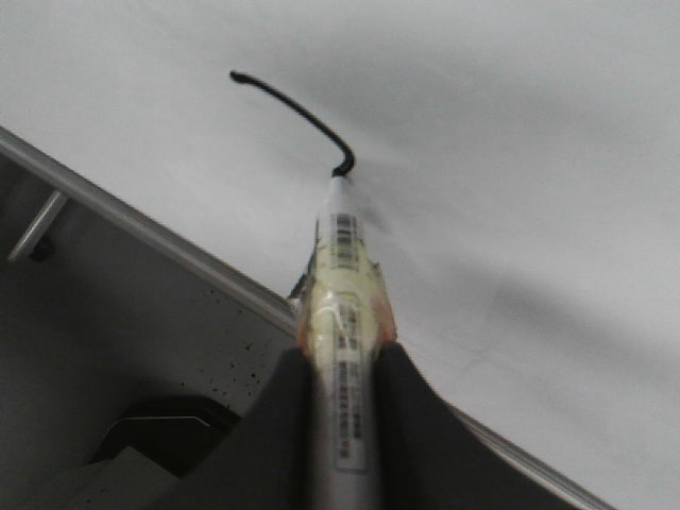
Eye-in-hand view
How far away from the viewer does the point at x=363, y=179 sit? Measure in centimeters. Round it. approx. 17 cm
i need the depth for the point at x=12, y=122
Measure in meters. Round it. approx. 0.25 m
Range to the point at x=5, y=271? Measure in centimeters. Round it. approx. 114 cm
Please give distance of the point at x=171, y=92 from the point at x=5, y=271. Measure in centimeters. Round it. approx. 118 cm
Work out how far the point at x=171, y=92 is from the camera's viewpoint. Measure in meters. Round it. approx. 0.18 m
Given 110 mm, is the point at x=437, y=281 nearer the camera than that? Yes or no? no
